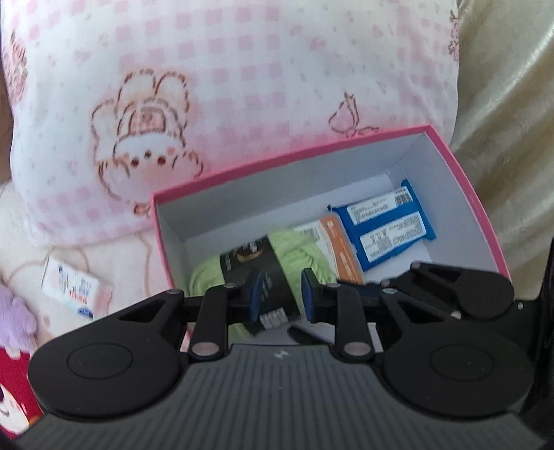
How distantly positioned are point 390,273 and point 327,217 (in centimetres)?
10.9

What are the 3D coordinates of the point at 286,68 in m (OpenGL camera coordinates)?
(0.006, 0.138, -0.217)

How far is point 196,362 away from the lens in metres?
0.057

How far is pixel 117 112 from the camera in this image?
0.178 m

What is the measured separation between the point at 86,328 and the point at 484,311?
0.631 feet

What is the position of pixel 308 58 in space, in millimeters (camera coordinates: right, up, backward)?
(27, 150, -217)

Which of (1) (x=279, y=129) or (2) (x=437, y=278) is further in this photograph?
(1) (x=279, y=129)

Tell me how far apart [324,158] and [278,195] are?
60 millimetres

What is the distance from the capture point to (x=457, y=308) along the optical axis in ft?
0.409

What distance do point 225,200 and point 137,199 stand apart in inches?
3.60

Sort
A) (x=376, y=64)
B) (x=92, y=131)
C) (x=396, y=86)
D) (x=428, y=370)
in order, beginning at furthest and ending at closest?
(x=396, y=86), (x=376, y=64), (x=92, y=131), (x=428, y=370)

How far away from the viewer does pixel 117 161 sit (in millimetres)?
194

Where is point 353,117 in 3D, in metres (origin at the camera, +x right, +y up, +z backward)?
(0.079, 0.105, -0.259)

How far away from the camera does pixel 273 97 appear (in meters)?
0.228

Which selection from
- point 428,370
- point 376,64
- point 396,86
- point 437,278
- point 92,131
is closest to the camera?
point 428,370

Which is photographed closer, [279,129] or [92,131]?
[92,131]

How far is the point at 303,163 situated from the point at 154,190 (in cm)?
14.1

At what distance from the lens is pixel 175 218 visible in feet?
0.670

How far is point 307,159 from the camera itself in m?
0.209

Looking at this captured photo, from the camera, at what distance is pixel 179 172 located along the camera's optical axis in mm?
225

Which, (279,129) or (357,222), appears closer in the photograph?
(279,129)

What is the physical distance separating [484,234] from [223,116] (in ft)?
0.951

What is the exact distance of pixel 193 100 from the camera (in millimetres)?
202
